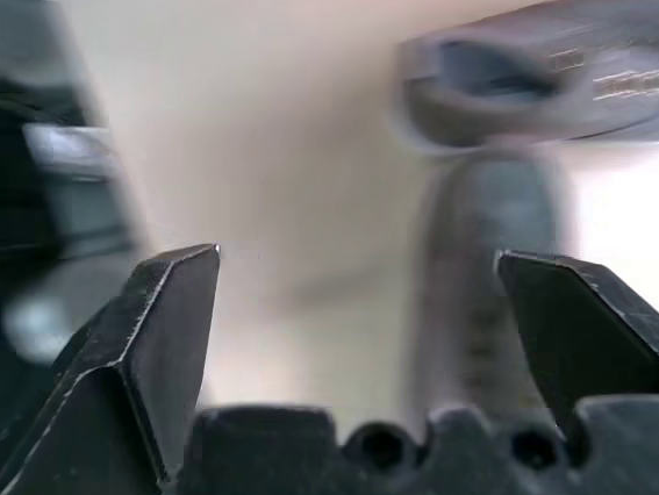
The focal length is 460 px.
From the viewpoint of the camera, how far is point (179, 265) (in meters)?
0.078

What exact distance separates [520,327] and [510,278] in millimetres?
10

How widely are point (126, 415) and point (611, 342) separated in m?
0.069

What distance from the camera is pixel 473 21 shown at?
0.642 feet

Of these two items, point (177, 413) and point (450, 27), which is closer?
point (177, 413)

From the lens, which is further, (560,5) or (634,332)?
(560,5)

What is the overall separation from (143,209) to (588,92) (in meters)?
0.195

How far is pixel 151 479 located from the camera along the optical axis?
0.067 meters

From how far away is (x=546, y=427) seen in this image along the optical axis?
5.4cm

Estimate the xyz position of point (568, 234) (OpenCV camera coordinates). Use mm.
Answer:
(97, -5, 186)

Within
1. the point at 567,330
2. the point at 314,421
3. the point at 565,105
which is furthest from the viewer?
the point at 565,105

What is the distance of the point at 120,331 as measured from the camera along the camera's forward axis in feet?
0.207

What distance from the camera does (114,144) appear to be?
0.211 m

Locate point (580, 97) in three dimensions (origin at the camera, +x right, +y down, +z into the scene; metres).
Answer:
(0.100, -0.060, 0.180)

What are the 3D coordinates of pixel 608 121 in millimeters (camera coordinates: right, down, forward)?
(113, -51, 185)

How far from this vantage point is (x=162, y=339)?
6.9 centimetres

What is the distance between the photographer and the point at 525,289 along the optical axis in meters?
0.092

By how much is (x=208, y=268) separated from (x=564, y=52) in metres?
0.162

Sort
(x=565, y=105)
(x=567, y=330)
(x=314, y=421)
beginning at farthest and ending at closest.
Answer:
(x=565, y=105) > (x=567, y=330) > (x=314, y=421)

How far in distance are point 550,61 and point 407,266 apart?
0.098 meters

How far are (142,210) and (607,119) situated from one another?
0.203 meters

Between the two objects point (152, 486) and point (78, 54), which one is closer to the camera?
point (152, 486)

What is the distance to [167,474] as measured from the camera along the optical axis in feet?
0.221
